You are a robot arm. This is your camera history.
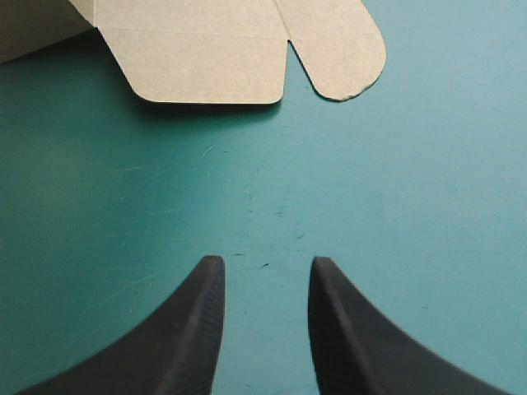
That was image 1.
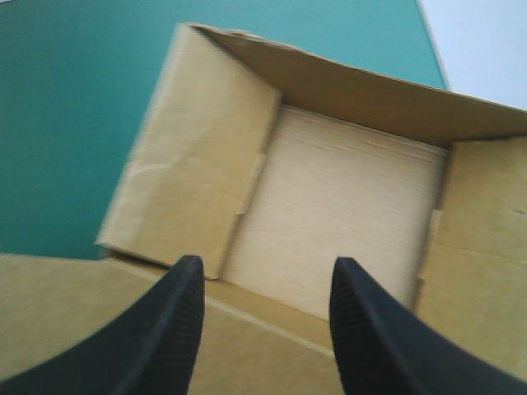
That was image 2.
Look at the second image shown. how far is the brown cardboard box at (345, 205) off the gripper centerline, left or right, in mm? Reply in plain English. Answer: With respect to the gripper tips, the lateral displacement of the brown cardboard box at (345, 205) is 73 millimetres to the right.
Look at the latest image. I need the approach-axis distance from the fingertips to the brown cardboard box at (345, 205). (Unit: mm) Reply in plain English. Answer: The gripper's remaining advance to be level with the brown cardboard box at (345, 205) is 235 millimetres.
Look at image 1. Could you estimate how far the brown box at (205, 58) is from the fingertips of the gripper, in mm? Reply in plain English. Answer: The brown box at (205, 58) is located 289 millimetres from the end effector's fingertips.
